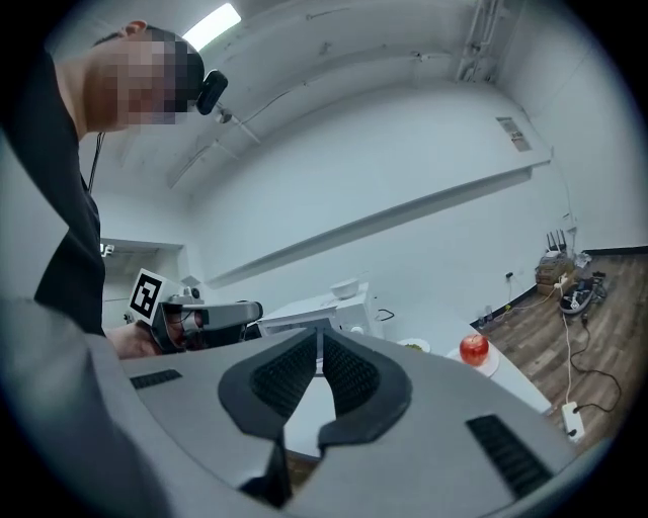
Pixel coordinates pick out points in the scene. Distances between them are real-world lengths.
distance between the point at column 252, row 198 and the point at column 197, row 137: 4.2 ft
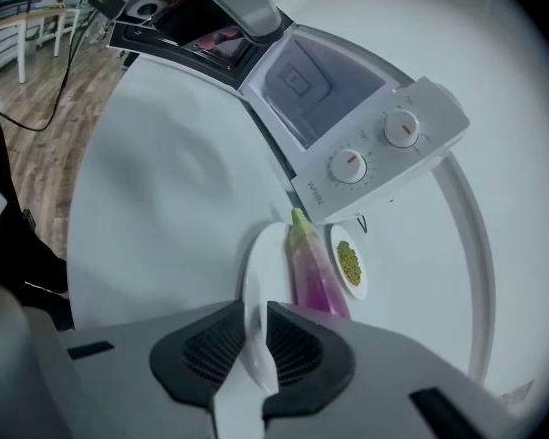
distance between the point at column 278, row 108 and the point at column 126, row 306: 1.4 ft
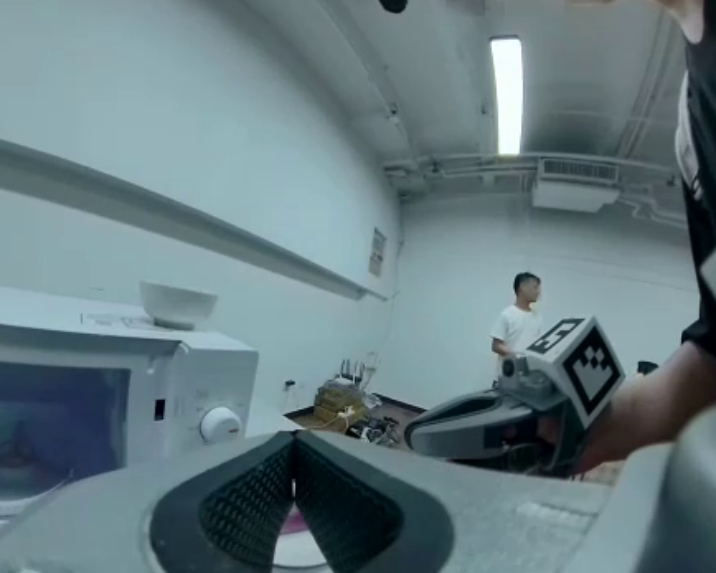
distance between the point at column 418, row 413 and the point at column 91, row 291: 11.6 ft
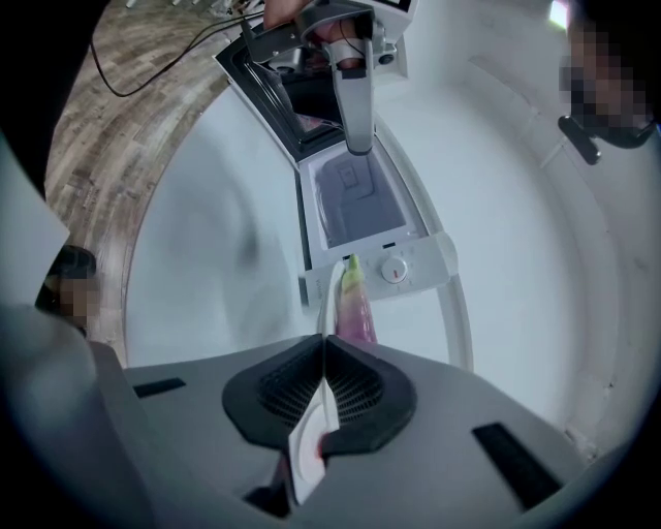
distance between the point at column 201, row 197 and the point at column 321, row 121: 0.5 ft
